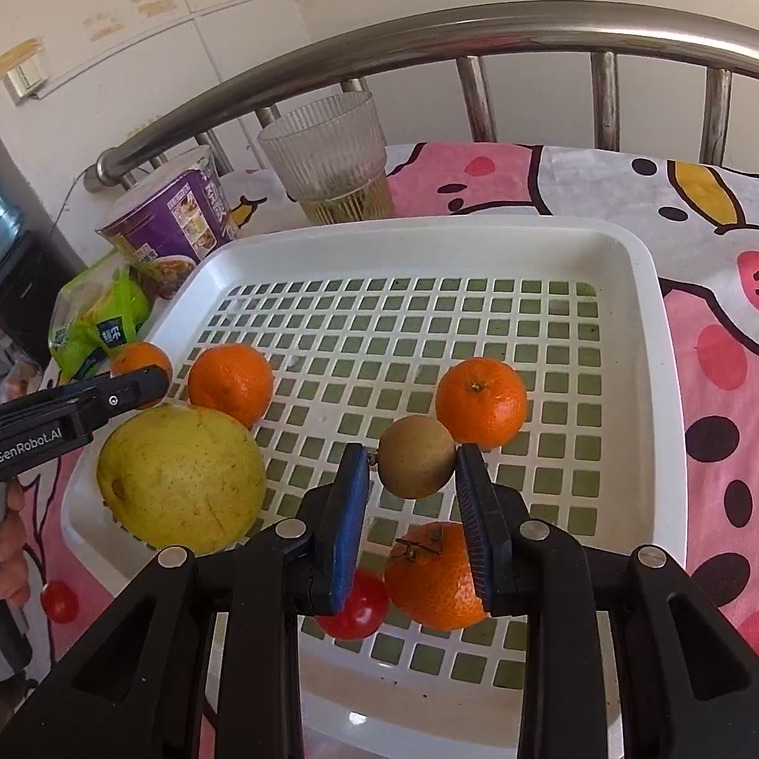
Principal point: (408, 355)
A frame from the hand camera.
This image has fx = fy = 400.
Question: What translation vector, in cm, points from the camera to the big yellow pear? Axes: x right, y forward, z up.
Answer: [-8.0, 11.8, -4.2]

